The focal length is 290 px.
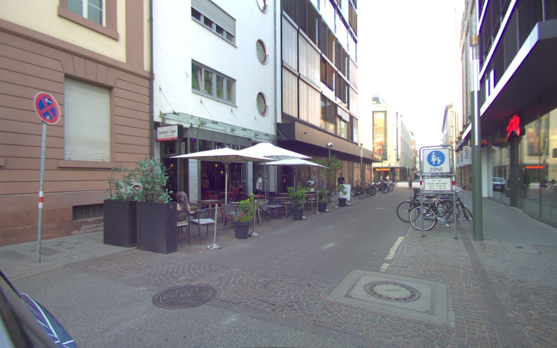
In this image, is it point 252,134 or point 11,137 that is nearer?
point 11,137

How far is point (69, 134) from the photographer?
303 inches

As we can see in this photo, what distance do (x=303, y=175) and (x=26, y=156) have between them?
15952 millimetres

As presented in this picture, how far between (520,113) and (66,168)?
15.1m

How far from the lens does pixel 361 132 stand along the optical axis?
36.3m

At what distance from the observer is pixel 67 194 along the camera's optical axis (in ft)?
24.1

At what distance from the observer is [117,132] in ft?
28.2

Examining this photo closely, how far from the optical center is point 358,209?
14347 mm

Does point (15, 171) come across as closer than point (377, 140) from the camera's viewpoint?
Yes

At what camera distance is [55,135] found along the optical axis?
720 centimetres

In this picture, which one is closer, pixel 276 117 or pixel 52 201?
pixel 52 201

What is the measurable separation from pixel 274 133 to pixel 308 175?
5804 mm

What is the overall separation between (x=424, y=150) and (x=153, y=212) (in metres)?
6.36

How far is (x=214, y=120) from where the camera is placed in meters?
12.4

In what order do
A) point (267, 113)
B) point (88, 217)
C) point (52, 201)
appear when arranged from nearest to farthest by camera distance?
point (52, 201) < point (88, 217) < point (267, 113)

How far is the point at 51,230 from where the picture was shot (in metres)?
7.05

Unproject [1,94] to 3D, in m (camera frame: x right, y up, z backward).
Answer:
(-5.92, 1.65, -6.30)

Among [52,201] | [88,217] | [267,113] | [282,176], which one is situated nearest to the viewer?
[52,201]

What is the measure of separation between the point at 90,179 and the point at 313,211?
8.61 m

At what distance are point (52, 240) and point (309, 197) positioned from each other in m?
8.11

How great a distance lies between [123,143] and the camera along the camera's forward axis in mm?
8781

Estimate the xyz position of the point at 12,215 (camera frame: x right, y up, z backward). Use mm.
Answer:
(-5807, -921, -6412)

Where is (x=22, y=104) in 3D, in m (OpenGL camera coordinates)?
(-5.76, 1.53, -6.63)
